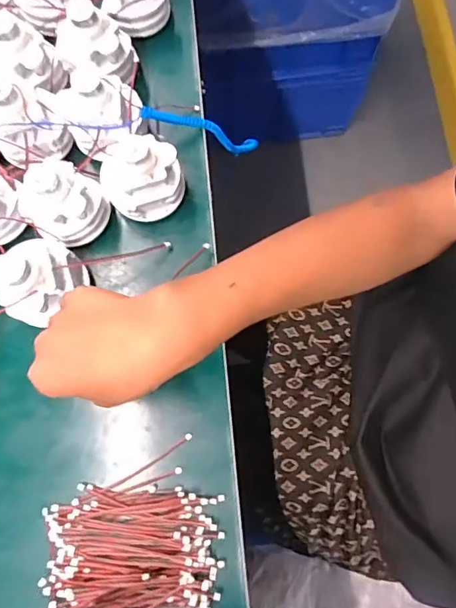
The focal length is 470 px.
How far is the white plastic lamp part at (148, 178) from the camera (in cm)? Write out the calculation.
Endpoints: (146, 134), (146, 223)
Actual span ~ 8.1 cm
Span in the image = 223 - 134 = 89 px
Depth = focal length * actual span / span in the image = 470 * 8.1 / 89 = 42.8 cm
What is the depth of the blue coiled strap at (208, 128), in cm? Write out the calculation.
Endpoints: (143, 106), (253, 151)
Actual span ~ 13.0 cm
Span in the image = sqrt((253 - 143)**2 + (151 - 106)**2) = 119 px
Depth = focal length * actual span / span in the image = 470 * 13.0 / 119 = 51.3 cm
